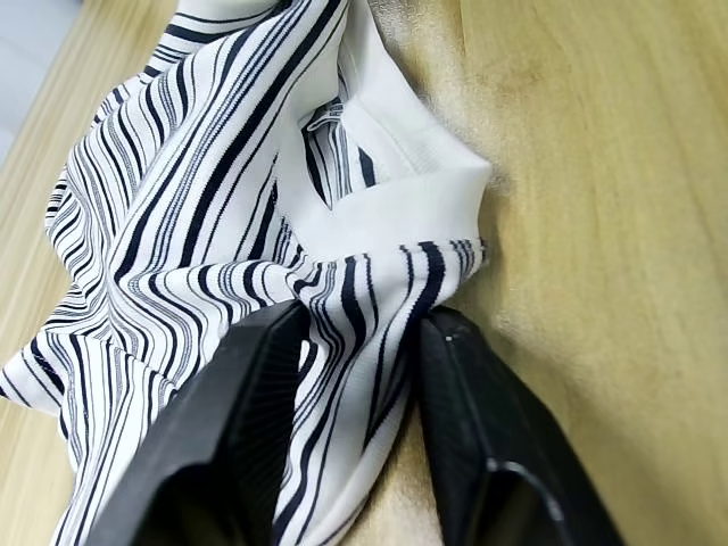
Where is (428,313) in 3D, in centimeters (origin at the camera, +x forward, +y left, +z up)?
(8.5, -1.5, -0.5)

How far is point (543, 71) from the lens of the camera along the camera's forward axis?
10.7 cm

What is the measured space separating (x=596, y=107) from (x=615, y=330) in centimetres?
6.3

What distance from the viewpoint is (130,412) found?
14.9cm

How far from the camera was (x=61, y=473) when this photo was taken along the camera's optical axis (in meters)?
0.184

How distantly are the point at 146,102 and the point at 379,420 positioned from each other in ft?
0.587

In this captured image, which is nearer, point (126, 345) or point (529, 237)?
point (529, 237)

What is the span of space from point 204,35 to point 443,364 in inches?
8.22

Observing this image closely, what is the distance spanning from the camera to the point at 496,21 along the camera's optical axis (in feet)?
0.402

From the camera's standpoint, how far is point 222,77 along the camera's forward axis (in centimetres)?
13.6

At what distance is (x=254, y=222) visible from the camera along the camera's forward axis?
0.431 ft

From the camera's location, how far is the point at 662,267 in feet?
0.260

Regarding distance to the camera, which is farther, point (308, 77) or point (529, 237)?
point (308, 77)

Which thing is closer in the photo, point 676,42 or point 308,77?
point 676,42

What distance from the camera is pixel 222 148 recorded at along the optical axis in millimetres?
129

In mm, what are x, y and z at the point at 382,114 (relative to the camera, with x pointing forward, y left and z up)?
(117, -5, 61)

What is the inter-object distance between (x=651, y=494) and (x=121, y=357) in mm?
196

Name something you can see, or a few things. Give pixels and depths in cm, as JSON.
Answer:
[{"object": "white collar", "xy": [398, 192], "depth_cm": 10.1}]
